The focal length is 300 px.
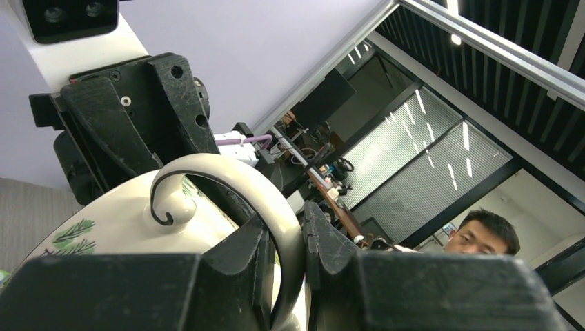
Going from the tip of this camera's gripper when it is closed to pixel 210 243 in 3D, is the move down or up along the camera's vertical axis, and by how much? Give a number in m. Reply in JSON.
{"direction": "down", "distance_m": 0.018}

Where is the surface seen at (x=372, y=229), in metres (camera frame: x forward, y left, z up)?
(3.863, -1.034, -0.811)

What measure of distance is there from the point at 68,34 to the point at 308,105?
872 millimetres

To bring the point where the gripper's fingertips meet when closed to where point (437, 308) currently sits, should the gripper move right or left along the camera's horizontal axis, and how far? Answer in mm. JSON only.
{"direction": "right", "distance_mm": 17}

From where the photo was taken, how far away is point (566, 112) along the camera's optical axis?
2546mm

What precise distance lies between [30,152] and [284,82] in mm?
619

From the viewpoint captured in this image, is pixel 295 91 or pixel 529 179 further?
pixel 529 179

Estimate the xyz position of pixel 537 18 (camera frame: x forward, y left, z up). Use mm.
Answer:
(2076, -1725, 1050)

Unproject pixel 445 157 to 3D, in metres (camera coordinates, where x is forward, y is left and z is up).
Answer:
(3.781, -1.948, 0.126)

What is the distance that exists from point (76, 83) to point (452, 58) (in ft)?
12.873

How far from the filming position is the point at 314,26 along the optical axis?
2.486ft

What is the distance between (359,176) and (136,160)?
163.26 inches

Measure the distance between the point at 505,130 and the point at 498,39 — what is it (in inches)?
136.03

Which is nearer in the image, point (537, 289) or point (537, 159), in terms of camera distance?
point (537, 289)

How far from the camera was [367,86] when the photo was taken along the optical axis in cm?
435.3

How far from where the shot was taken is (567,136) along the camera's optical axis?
2753 mm

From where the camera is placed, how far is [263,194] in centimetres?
10.6

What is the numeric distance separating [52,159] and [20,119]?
114mm

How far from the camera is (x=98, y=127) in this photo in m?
0.152

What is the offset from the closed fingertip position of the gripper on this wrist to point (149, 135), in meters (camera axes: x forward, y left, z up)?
(0.032, 0.085, 0.037)

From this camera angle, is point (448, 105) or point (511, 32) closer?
point (511, 32)

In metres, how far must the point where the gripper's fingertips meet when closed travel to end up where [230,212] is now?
0.043

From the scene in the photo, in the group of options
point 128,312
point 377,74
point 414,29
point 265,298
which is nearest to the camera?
point 128,312

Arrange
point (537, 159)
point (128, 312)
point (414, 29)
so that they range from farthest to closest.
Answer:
1. point (414, 29)
2. point (537, 159)
3. point (128, 312)

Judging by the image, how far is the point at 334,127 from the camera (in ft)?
14.572

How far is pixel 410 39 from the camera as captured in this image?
3.812m

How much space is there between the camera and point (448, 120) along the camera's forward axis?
383.0cm
